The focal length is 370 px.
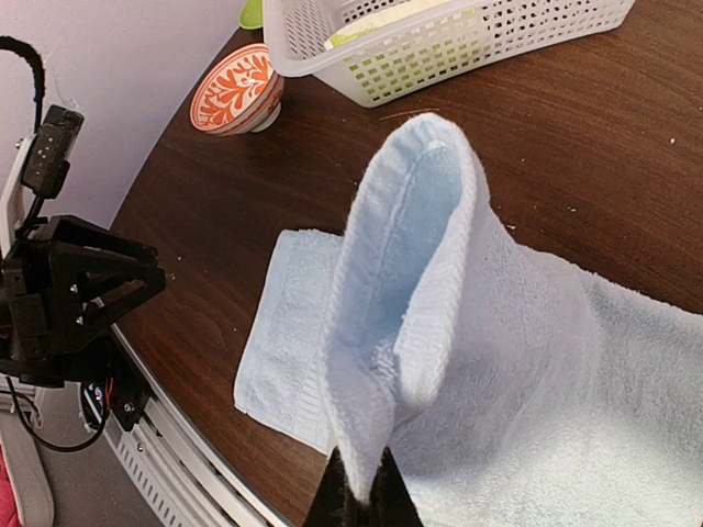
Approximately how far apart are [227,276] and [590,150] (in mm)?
335

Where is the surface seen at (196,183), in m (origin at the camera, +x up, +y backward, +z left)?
(0.091, -0.405, 0.189)

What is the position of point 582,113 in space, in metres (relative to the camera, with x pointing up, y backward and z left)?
(0.120, -0.248, -0.183)

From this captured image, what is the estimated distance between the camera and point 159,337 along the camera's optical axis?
1.189 ft

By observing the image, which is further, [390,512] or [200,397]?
[200,397]

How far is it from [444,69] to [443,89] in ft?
0.084

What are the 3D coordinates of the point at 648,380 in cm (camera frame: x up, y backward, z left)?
(-7.5, -17.7, -18.5)

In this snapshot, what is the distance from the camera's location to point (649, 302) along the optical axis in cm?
19.2

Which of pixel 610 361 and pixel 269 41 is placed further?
pixel 269 41

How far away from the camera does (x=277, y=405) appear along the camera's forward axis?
0.907ft

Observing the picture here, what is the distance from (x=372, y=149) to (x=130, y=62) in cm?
42.1

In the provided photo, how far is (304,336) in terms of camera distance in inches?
11.17

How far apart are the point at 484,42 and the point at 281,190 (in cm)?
22.5

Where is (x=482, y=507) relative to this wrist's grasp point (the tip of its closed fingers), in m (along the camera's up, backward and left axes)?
(-0.105, -0.103, -0.080)

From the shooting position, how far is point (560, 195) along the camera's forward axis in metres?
0.241

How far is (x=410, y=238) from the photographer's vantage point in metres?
0.116

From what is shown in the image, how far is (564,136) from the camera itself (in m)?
0.250

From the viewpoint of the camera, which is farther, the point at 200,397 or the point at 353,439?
the point at 200,397

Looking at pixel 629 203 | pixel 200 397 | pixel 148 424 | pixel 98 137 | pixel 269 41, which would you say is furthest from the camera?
pixel 98 137

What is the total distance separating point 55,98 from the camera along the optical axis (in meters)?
0.363

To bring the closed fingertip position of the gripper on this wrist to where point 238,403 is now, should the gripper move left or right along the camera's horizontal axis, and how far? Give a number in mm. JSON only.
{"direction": "left", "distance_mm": 101}

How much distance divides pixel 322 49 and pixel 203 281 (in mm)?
256

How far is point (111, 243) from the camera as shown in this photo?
0.748 feet

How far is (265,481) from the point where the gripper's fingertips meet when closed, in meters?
0.233

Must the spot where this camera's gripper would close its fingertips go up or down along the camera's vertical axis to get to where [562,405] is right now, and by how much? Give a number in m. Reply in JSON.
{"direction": "down", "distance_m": 0.034}

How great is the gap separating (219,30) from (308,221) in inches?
17.62

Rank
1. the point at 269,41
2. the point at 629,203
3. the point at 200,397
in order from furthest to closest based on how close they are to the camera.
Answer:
the point at 200,397 → the point at 269,41 → the point at 629,203
